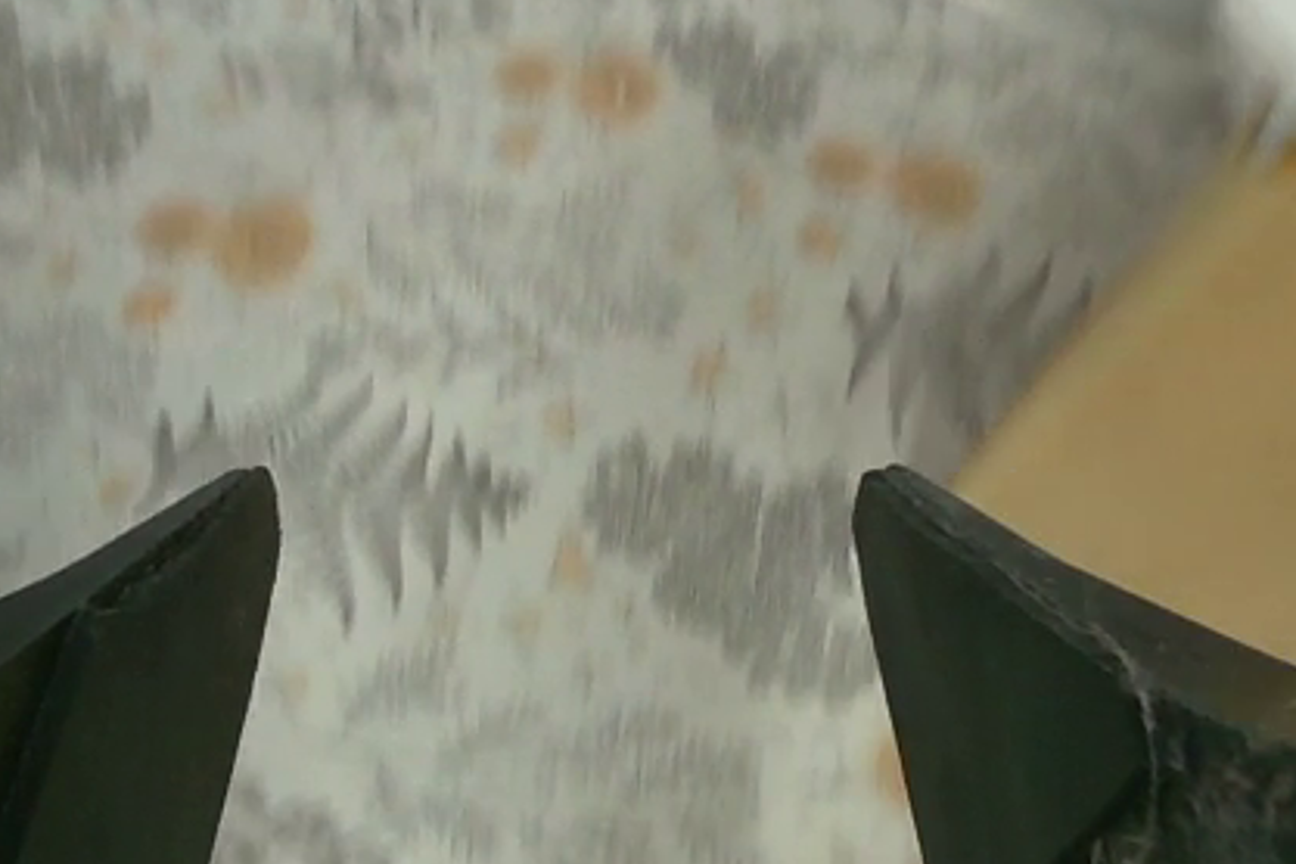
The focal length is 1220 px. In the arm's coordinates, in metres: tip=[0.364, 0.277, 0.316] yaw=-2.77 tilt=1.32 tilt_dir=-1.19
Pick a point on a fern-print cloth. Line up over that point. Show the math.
Fern-print cloth: pixel (557, 216)
Where the gripper would land: (616, 769)
Gap right in the picture ≈ -0.023 m
Gap up in the picture ≈ 0.226 m
Picture right, in the arm's axes = (cos(yaw), sin(yaw)) = (cos(-2.77), sin(-2.77)) = (-0.932, -0.363)
Picture up, in the arm's axes = (-sin(yaw), cos(yaw)) = (0.363, -0.932)
Move = gap right × picture right + gap up × picture up = -0.023 × (-0.932, -0.363) + 0.226 × (0.363, -0.932) = (0.103, -0.202) m
Goal = tip + move = (0.364, 0.277) + (0.103, -0.202) = (0.467, 0.075) m
Distance to move = √(0.103² + (-0.202)²) = 0.227 m
Already lined up (within 0.02 m)? 0.227 ≥ 0.02, so no
